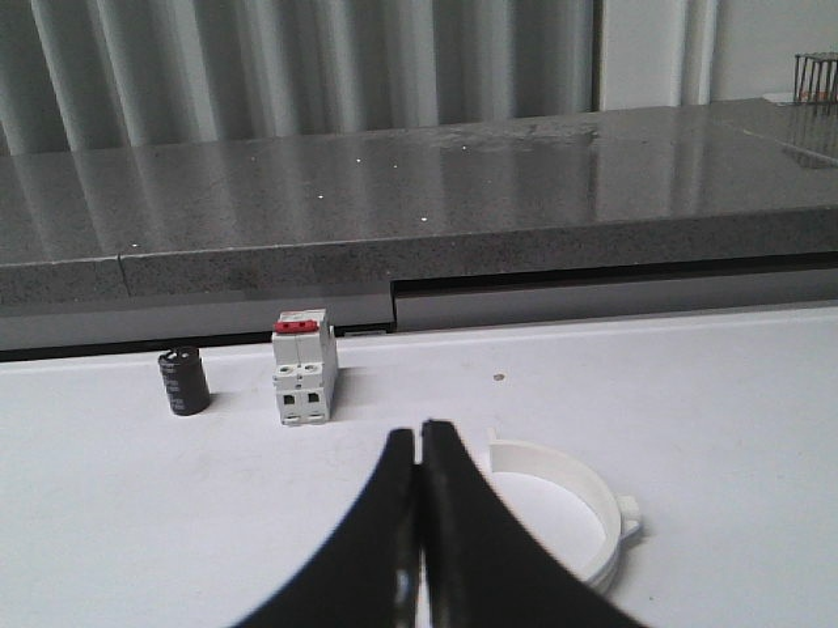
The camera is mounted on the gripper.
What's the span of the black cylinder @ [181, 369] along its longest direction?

5.2cm.

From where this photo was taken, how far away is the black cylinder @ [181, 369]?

48.3cm.

